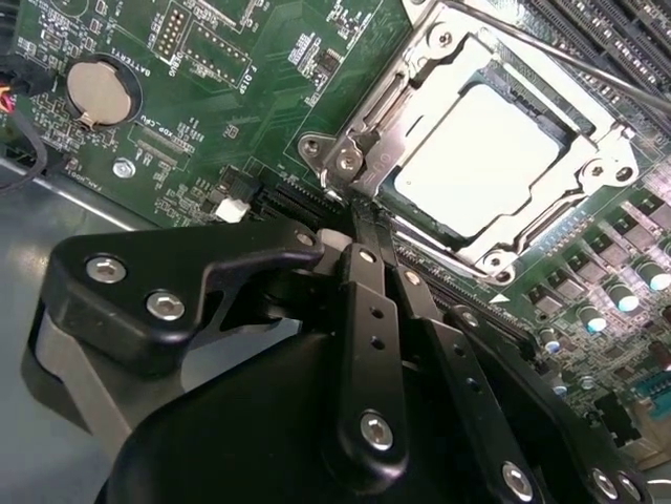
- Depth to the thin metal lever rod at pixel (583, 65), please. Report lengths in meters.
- 0.124 m.
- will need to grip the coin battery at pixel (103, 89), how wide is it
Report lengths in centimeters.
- 2.3 cm.
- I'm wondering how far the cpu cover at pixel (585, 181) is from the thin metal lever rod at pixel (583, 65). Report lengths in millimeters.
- 37 mm.
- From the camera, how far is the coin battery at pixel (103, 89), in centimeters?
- 13.0 cm.
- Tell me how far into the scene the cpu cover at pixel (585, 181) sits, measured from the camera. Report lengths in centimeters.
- 14.0 cm.
